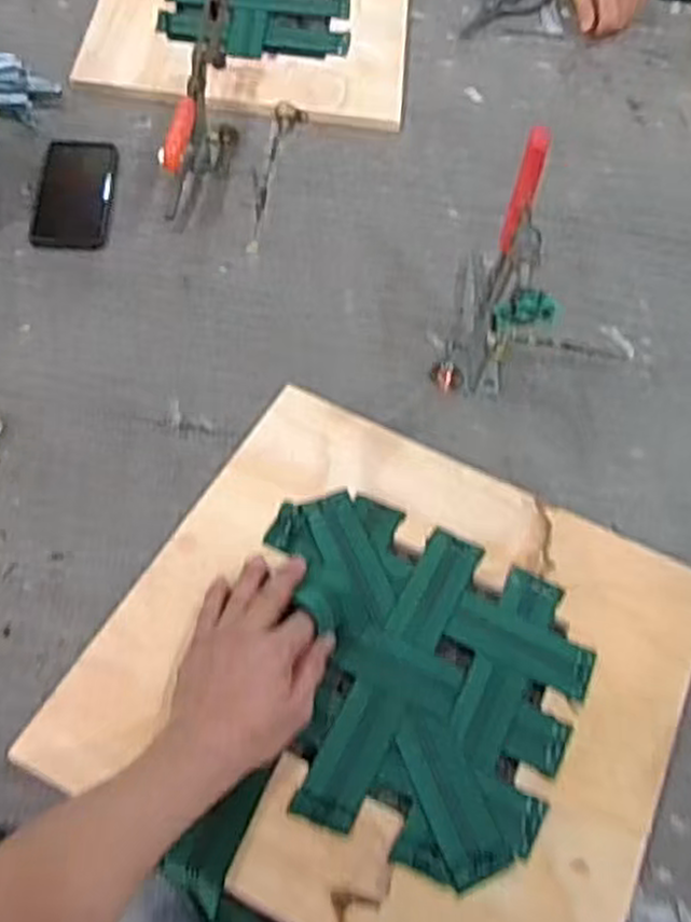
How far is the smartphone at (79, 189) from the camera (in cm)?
91.1
